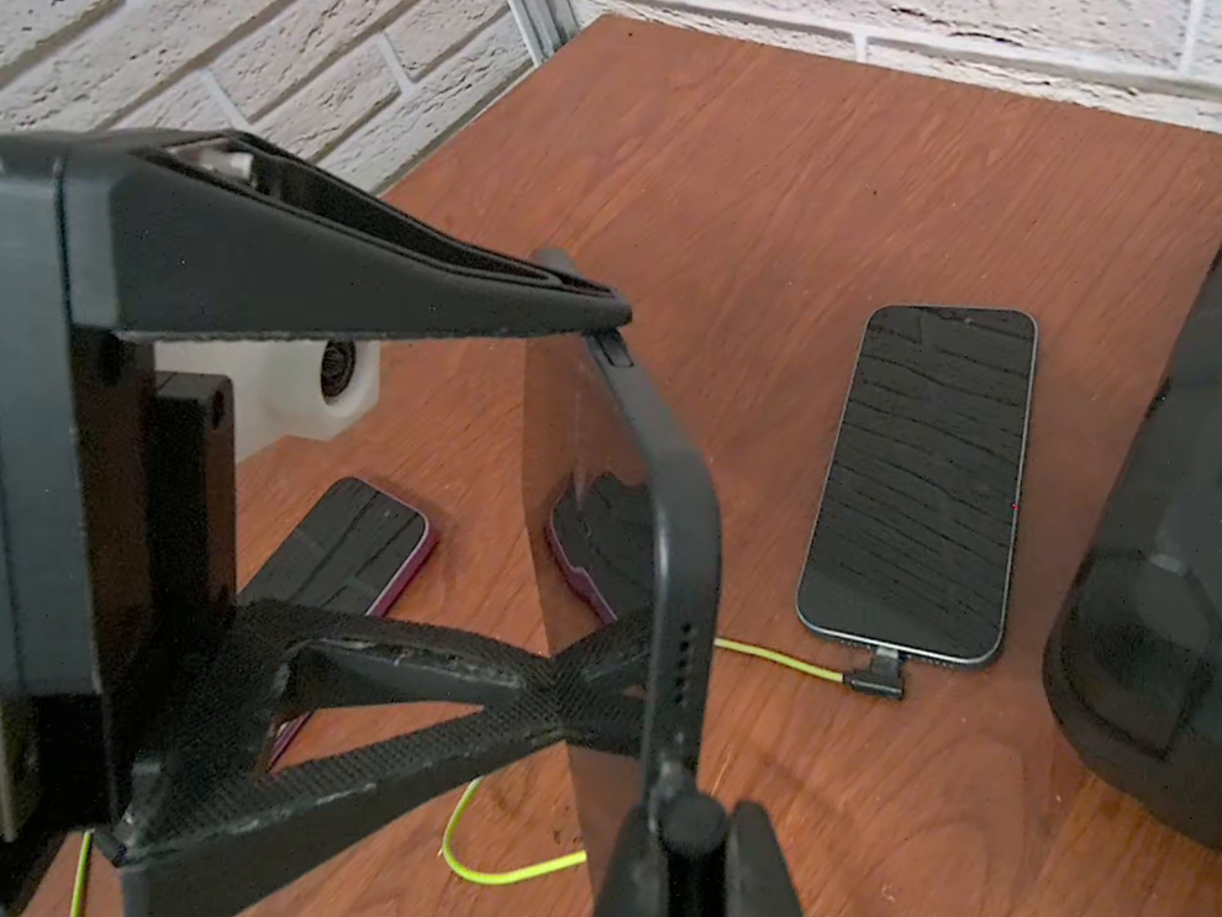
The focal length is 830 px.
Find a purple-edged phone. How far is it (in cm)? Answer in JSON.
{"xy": [352, 556], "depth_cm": 35.9}
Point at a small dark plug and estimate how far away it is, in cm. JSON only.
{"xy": [694, 822], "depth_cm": 8.5}
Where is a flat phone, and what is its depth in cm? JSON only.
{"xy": [922, 485], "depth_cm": 30.7}
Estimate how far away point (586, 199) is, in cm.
50.4
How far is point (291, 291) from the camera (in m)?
0.107
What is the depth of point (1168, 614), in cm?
19.1
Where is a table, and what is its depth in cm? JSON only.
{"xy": [838, 168], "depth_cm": 45.8}
